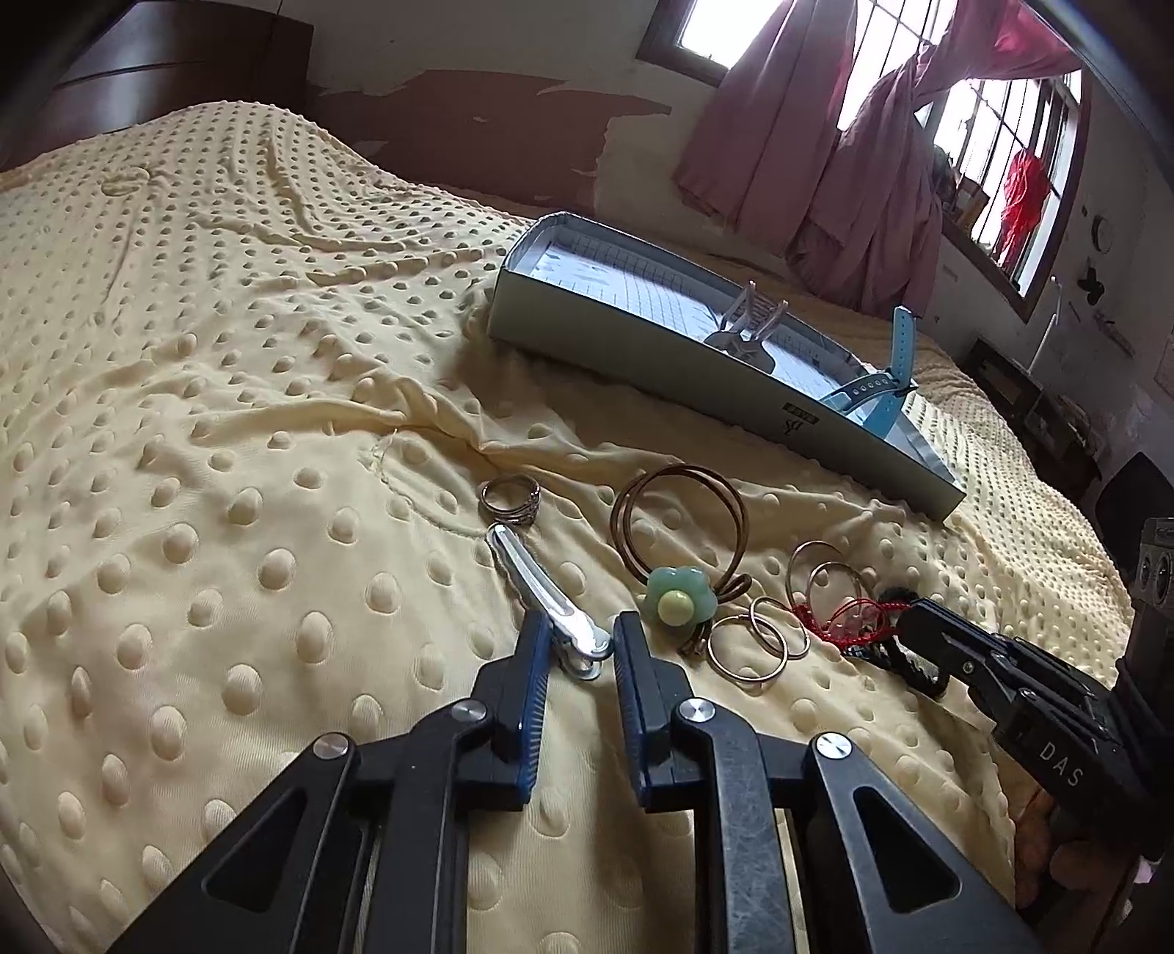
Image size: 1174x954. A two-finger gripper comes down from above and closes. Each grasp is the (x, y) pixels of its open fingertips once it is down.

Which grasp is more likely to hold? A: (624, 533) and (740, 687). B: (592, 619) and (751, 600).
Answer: B

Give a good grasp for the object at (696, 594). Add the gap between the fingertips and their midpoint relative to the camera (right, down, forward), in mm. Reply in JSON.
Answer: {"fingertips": [[644, 557], [709, 647]], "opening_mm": 37, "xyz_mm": [32, 29, 144]}

